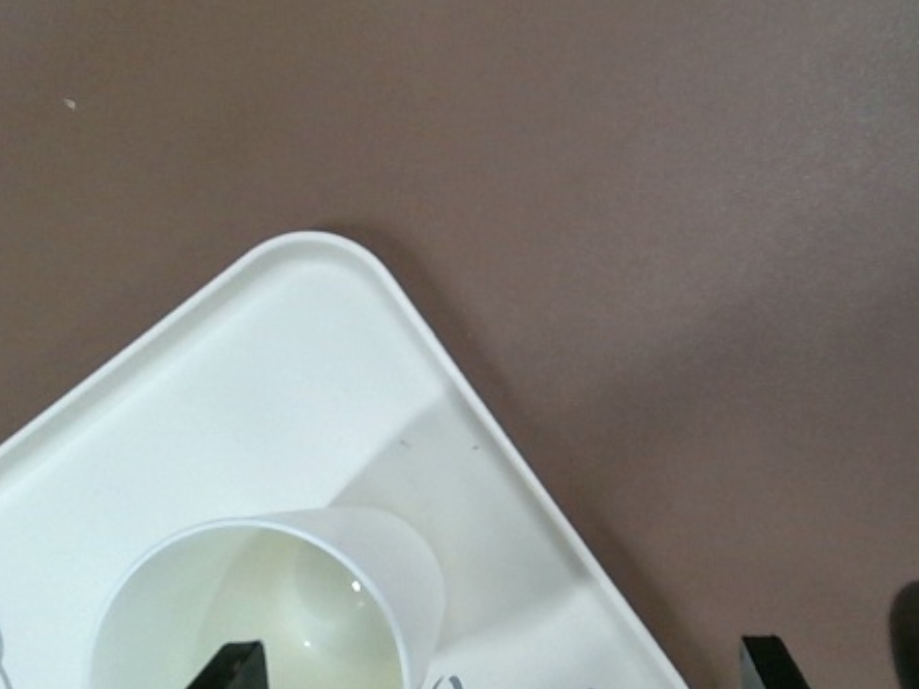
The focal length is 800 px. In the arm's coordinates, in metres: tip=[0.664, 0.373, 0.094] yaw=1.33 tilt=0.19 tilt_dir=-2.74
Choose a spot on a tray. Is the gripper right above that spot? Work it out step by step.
Tray: at (294, 387)
Going straight down, the gripper lands at: (553, 556)
Gap right in the picture ≈ -0.086 m
Gap up in the picture ≈ 0.055 m
Picture right, in the arm's axes = (cos(yaw), sin(yaw)) = (cos(1.33), sin(1.33)) = (0.238, 0.971)
Picture up, in the arm's axes = (-sin(yaw), cos(yaw)) = (-0.971, 0.238)
Move = gap right · picture right + gap up · picture up = -0.086 · (0.238, 0.971) + 0.055 · (-0.971, 0.238) = (-0.074, -0.070) m
New position = tip + move = (0.664, 0.373) + (-0.074, -0.070) = (0.590, 0.303) m
Distance to move = √((-0.074)² + (-0.070)²) = 0.102 m
Lined up (within 0.02 m)? 0.102 ≥ 0.02, so no
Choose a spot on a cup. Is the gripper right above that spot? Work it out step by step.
Cup: at (336, 584)
Going straight down, the gripper lands at: (553, 556)
Gap right in the picture ≈ -0.070 m
Gap up in the picture ≈ -0.008 m
Picture right, in the arm's axes = (cos(yaw), sin(yaw)) = (cos(1.33), sin(1.33)) = (0.238, 0.971)
Picture up, in the arm's axes = (-sin(yaw), cos(yaw)) = (-0.971, 0.238)
Move = gap right · picture right + gap up · picture up = -0.070 · (0.238, 0.971) + (-0.008) · (-0.971, 0.238) = (-0.009, -0.070) m
New position = tip + move = (0.664, 0.373) + (-0.009, -0.070) = (0.655, 0.303) m
Distance to move = √((-0.009)² + (-0.070)²) = 0.071 m
Lined up (within 0.02 m)? 0.071 ≥ 0.02, so no
